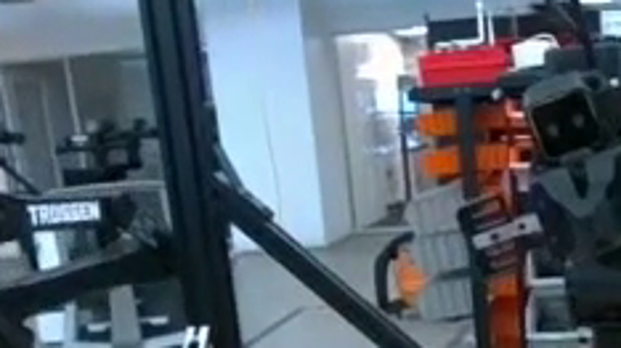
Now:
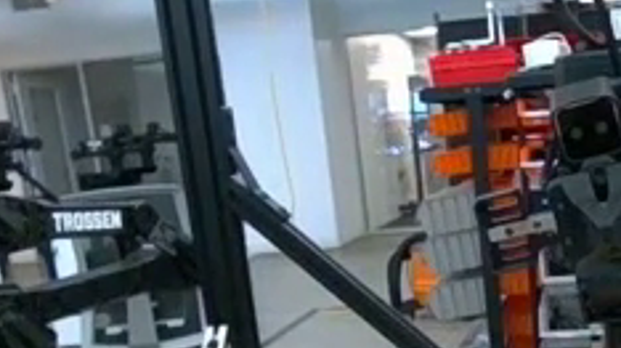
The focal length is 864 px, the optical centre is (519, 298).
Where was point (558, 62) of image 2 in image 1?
[547, 61]
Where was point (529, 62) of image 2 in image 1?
[519, 62]
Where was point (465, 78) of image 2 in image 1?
[455, 78]
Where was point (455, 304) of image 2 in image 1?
[441, 304]
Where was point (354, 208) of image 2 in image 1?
[341, 207]
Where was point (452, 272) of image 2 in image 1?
[439, 272]
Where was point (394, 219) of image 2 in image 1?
[381, 218]
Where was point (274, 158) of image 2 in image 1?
[261, 156]
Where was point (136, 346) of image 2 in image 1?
[119, 344]
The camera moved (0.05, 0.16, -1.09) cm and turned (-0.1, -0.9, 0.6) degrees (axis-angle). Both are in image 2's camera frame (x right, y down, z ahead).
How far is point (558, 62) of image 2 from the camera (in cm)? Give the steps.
Same point in image 1: (547, 61)
Lens distortion: small
With the camera's turn undone = (547, 61) rotated by (0.1, 0.9, -0.6) degrees = (558, 59)
Disparity in y = 59 − 62 = -3 px, too small to triangulate
Depth ≈ 65.1 cm
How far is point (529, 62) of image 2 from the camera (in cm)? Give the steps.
Same point in image 1: (519, 62)
Lens distortion: small
With the camera's turn undone = (519, 62) rotated by (0.1, 0.9, -0.6) degrees = (530, 60)
Disparity in y = 60 − 62 = -2 px, too small to triangulate
Depth ≈ 242.5 cm
